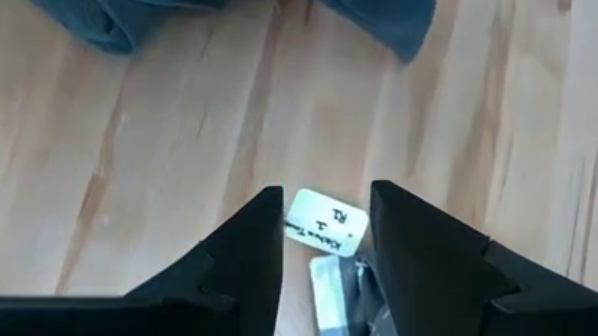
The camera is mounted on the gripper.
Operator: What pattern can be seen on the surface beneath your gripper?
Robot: wood grain streaks
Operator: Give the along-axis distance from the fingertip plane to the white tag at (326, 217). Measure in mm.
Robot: 169 millimeters
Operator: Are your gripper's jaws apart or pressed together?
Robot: apart
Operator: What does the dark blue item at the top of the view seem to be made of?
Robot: fabric
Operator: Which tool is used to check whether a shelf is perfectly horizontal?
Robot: a spirit level
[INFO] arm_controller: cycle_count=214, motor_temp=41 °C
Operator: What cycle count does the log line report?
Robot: The log line reports a cycle count of 214.
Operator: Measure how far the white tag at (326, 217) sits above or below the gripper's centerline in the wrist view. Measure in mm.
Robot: down by 107 millimeters
